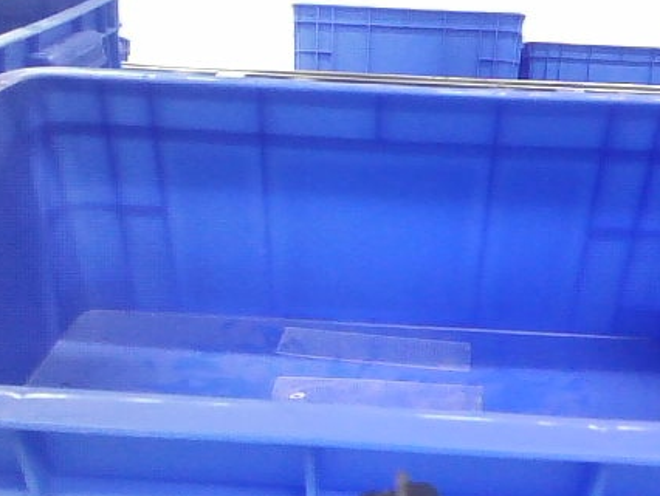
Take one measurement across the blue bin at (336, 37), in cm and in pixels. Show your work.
Actual size ≈ 41.7 cm
Edges: (295, 36), (519, 46)
Size in the image = √((519 - 295)² + (46 - 36)²) = 224 px
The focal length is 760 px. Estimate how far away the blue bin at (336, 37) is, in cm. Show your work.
Distance = focal length × actual size / size in the image = 760 × 41.7 / 224 = 141.5 cm
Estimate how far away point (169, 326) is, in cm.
51.1
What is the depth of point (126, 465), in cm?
18.8
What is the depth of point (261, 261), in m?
0.50
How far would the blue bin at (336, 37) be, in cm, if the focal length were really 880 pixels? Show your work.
Distance = focal length × actual size / size in the image = 880 × 41.7 / 224 = 163.8 cm
